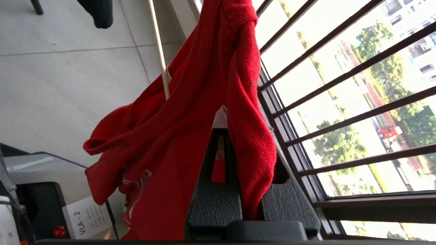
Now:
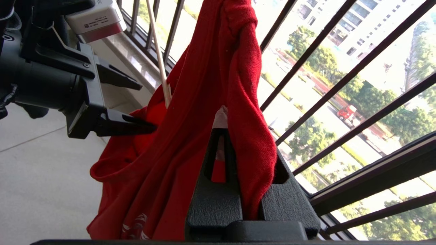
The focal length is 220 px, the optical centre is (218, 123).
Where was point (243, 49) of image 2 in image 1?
on the gripper
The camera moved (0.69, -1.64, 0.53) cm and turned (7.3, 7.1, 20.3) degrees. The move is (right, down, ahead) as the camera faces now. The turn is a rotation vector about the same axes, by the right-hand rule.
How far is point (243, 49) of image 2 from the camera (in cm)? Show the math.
Match in image 1: it moves with the camera, so can't triangulate
Depth by eye ≈ 9.1 cm
